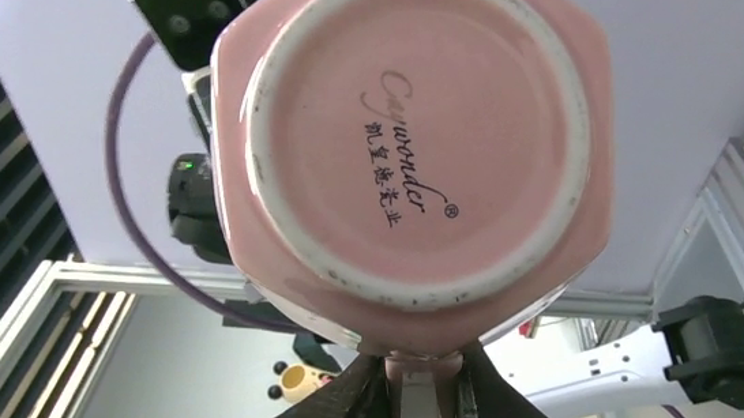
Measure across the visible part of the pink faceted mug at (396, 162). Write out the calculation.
Real size ≈ 6.8 cm
Endpoints: (224, 31), (563, 288)
Apparent size = √((563 - 224)² + (288 - 31)²) = 425 px
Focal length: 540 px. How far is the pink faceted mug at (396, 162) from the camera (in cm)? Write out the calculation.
Distance = focal length · real size / apparent size = 540 · 6.8 / 425 = 8.6 cm
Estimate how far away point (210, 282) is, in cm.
79.6
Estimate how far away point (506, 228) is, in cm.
8.1
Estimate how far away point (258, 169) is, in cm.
7.9
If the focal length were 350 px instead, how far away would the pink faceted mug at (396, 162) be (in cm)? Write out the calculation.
Distance = focal length · real size / apparent size = 350 · 6.8 / 425 = 5.6 cm
